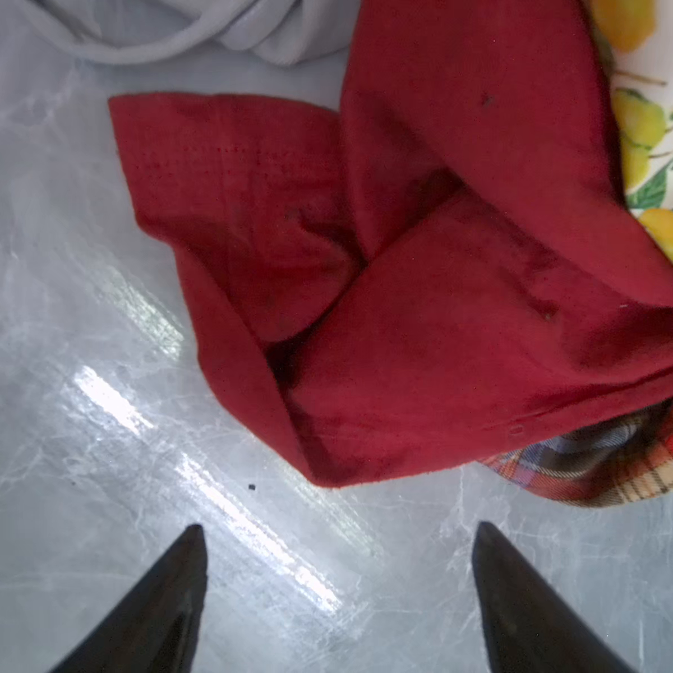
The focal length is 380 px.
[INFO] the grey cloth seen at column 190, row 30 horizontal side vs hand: left
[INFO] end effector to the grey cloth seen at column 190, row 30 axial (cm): 7.4
